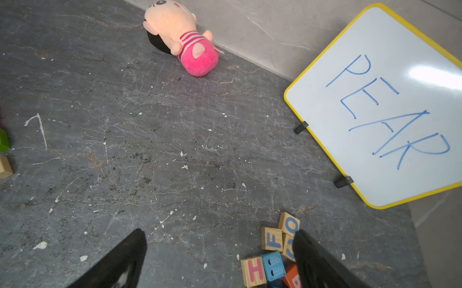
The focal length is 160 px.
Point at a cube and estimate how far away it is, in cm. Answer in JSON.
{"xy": [273, 265], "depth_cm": 23.6}
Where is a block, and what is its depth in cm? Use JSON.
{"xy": [254, 277], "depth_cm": 22.8}
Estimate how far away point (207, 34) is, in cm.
38.4
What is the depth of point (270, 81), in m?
0.45
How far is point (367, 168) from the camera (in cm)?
31.7
